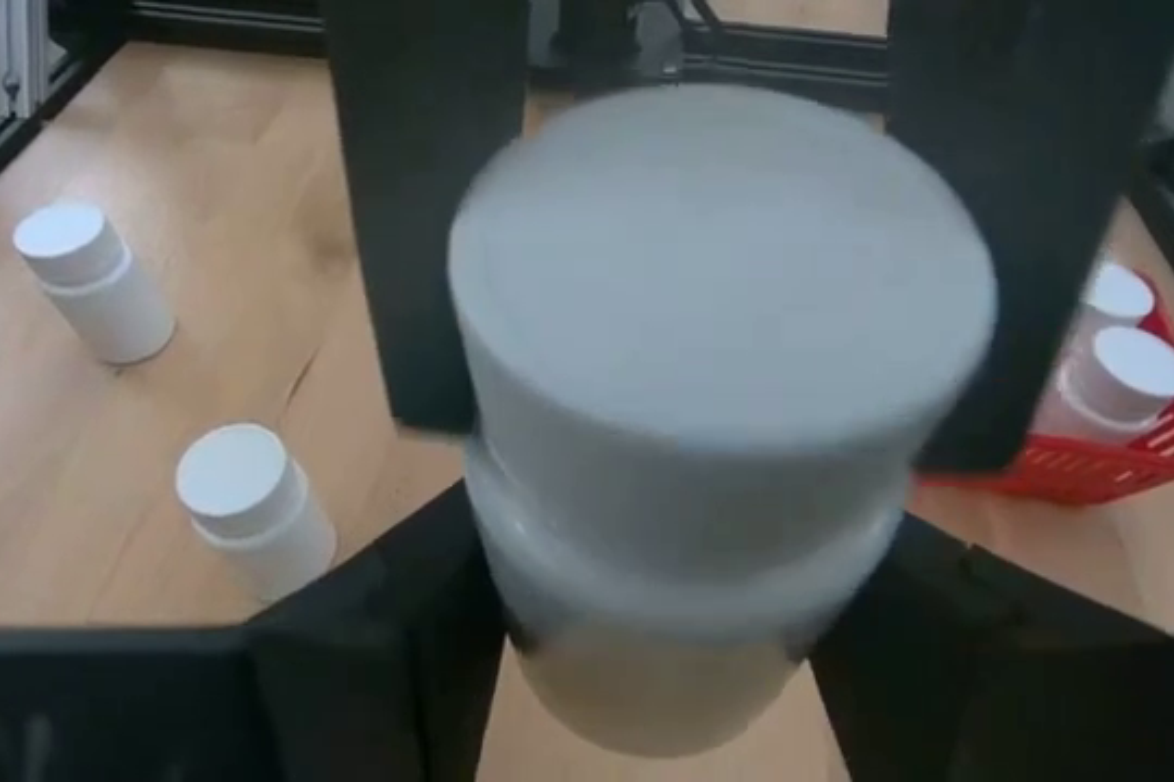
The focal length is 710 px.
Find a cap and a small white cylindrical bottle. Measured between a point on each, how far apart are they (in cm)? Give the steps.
Cap: pixel (68, 242), depth ≈ 29.8 cm
Small white cylindrical bottle: pixel (103, 292), depth ≈ 31.5 cm
Difference across the image ≈ 1.9 cm
Depth difference = 31.5 - 29.8 = 1.7 cm
Distance = sqrt(difference across the image^2 + depth difference^2) = sqrt(1.9^2 + 1.7^2) = 2.5 cm
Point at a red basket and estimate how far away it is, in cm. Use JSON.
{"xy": [1068, 470], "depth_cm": 29.4}
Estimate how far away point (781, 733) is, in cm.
26.1
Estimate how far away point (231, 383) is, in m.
0.34
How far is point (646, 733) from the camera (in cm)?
8.6
